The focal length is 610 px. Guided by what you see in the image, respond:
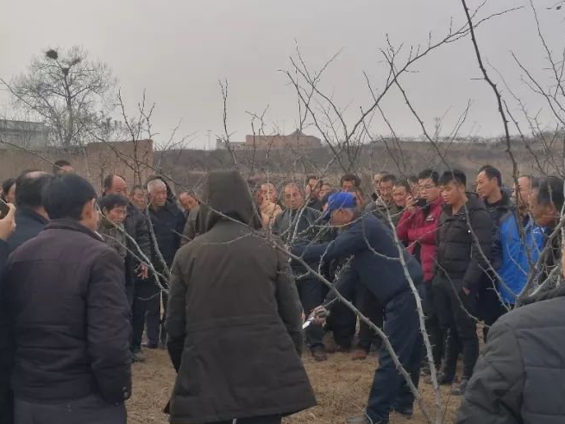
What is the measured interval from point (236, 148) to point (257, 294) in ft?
10.8

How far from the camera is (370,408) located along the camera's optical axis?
15.1 ft

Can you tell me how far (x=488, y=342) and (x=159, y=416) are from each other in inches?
158

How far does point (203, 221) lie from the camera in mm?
3081

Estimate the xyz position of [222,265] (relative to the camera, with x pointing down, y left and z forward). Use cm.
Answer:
(25, 28, 285)

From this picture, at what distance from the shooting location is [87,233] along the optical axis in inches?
103

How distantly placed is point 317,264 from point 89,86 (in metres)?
8.70

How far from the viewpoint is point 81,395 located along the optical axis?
2.49 metres

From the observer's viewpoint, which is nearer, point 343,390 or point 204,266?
point 204,266

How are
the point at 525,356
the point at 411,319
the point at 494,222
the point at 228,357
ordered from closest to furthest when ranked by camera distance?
1. the point at 525,356
2. the point at 228,357
3. the point at 411,319
4. the point at 494,222

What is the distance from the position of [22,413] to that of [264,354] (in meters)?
1.04

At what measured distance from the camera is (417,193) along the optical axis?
5915 mm

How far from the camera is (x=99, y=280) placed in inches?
97.4

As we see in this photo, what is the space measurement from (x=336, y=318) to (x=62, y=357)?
4901mm

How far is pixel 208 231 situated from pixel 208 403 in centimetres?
81

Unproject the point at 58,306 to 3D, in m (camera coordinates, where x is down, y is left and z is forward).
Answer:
(0.38, 0.89, 2.46)

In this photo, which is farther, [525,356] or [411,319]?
[411,319]

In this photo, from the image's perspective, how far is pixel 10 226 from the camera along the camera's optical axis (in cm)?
256

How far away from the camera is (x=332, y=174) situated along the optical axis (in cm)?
1027

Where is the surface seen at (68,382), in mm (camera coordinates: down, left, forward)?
(682, 857, 2472)

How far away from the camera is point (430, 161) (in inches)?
218

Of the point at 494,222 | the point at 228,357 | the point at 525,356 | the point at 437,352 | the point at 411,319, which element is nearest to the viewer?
the point at 525,356
